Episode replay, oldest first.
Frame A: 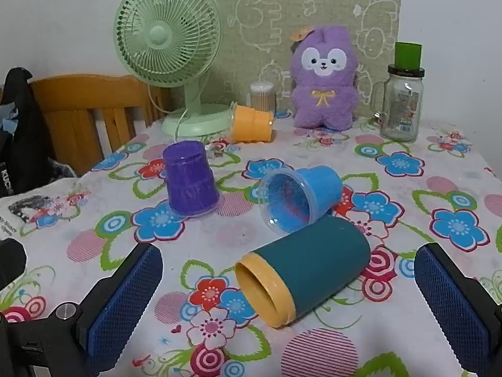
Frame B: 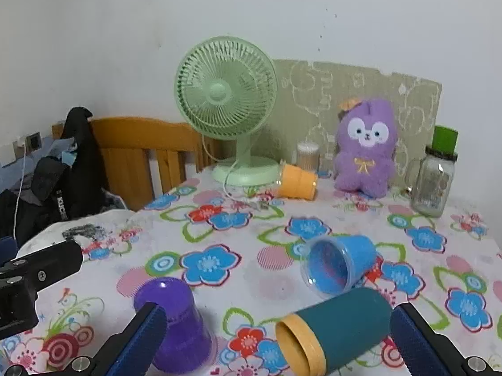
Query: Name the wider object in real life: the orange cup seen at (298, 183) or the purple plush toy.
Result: the purple plush toy
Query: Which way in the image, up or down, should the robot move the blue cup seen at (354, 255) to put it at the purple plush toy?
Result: up
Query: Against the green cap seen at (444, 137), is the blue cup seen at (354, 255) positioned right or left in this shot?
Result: left
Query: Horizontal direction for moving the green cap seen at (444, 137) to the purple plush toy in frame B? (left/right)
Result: left
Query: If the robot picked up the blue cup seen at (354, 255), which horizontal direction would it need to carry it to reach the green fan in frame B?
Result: left
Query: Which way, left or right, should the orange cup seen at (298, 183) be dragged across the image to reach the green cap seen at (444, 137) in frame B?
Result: right
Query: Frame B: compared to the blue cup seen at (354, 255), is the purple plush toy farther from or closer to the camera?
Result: farther
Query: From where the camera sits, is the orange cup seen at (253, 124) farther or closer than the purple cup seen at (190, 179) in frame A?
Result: farther
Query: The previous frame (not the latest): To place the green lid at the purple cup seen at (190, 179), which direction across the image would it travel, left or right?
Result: left
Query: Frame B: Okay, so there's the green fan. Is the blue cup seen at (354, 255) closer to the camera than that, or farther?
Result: closer
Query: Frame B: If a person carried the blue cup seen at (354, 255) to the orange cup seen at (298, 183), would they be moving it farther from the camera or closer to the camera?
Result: farther
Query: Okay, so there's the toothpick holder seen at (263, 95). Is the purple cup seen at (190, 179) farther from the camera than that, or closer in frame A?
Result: closer
